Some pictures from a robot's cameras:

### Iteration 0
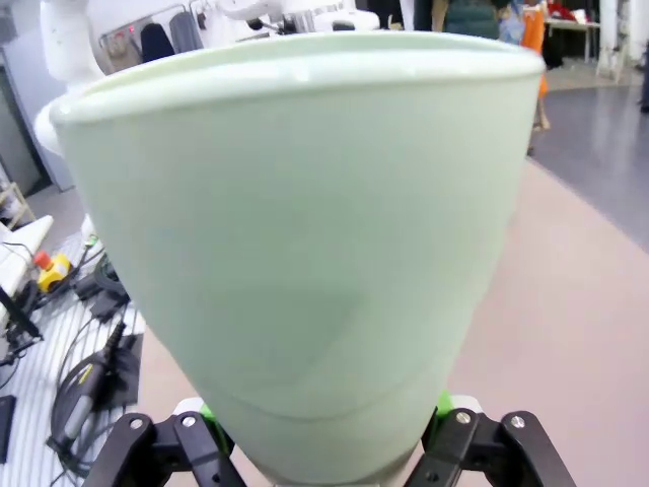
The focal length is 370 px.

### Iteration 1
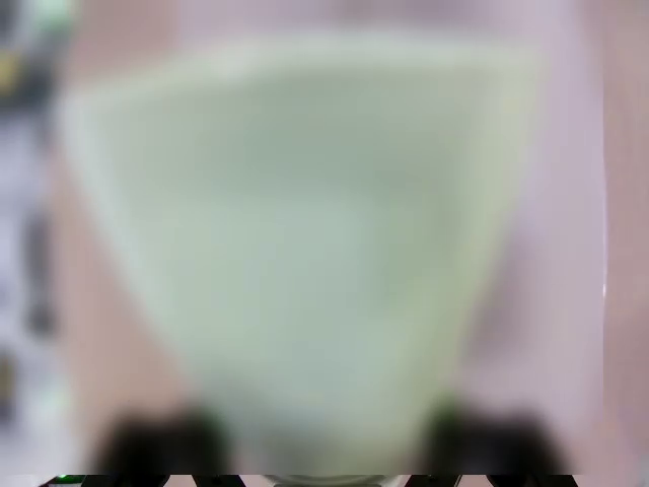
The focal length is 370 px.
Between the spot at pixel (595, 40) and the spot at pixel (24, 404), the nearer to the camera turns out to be the spot at pixel (595, 40).
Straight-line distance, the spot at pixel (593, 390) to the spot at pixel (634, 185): 15 cm.
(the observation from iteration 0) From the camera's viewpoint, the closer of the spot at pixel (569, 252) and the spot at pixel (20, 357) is the spot at pixel (569, 252).
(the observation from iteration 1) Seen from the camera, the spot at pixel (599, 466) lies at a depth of 21 cm.
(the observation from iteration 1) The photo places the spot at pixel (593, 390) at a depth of 21 cm.
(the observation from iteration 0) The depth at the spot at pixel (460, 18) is 144 cm.
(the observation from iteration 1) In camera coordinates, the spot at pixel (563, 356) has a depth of 21 cm.
